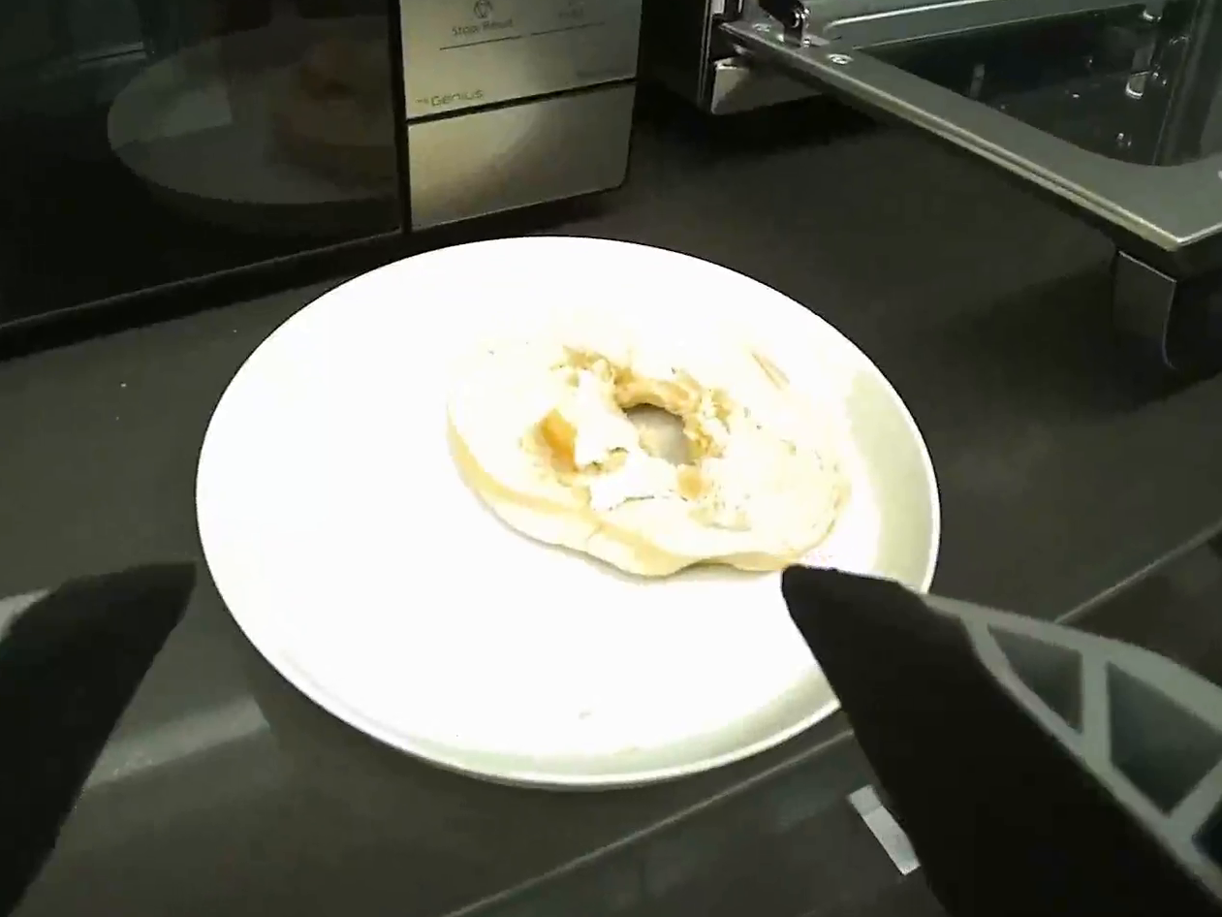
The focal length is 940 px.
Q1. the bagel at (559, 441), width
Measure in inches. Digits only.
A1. 4.0

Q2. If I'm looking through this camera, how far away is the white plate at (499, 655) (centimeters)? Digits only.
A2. 21.0

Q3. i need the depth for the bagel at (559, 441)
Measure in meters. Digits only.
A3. 0.232

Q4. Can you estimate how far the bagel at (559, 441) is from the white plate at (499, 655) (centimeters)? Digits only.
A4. 5.3

